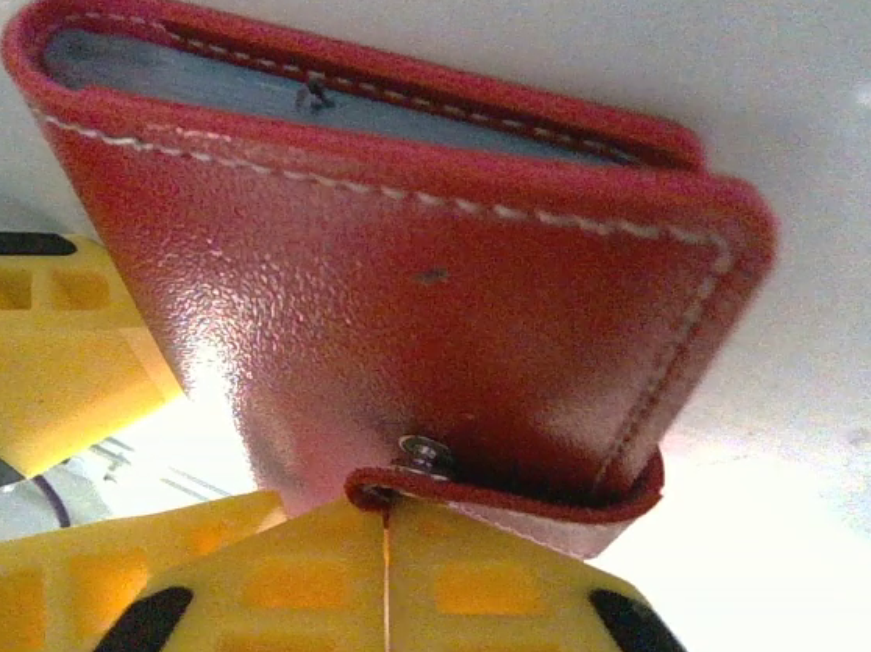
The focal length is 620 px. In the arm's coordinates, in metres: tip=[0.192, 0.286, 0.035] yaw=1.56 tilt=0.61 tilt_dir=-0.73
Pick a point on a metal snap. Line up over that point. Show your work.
Metal snap: pixel (419, 451)
Spot straight below the gripper: (449, 392)
Offset right in the image ≈ 0.002 m
Offset up in the image ≈ 0.015 m (measured in the arm's xy plane; from this camera angle, the point appears below the landing spot)
Image right, in the arm's axes = (cos(yaw), sin(yaw)) = (cos(1.56), sin(1.56)) = (0.011, 1.000)
Image up, in the arm's axes = (-sin(yaw), cos(yaw)) = (-1.000, 0.011)
Move = offset right × image right + offset up × image up = 0.002 × (0.011, 1.000) + 0.015 × (-1.000, 0.011) = (-0.015, 0.002) m
Target = tip + move = (0.192, 0.286) + (-0.015, 0.002) = (0.177, 0.288) m
Distance to move = √((-0.015)² + 0.002²) = 0.015 m
Lined up already (within 0.02 m)? 0.015 < 0.02, so yes
